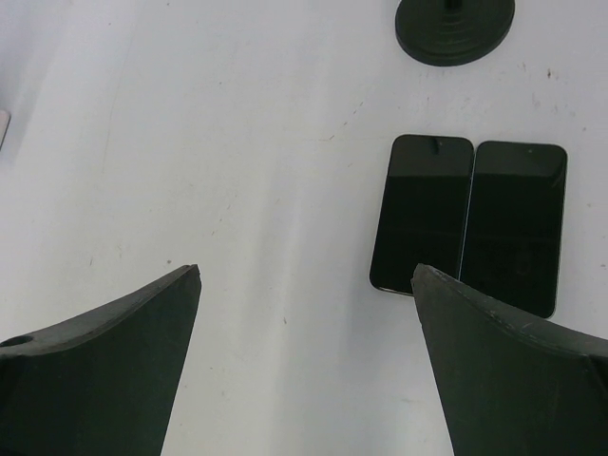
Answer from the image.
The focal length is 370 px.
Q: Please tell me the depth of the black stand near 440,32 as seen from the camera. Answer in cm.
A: 35.8 cm
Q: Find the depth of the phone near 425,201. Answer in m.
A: 0.324 m
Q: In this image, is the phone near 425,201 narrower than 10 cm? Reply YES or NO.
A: YES
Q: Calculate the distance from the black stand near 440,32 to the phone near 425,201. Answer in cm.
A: 17.3 cm
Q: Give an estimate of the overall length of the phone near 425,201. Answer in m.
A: 0.144 m
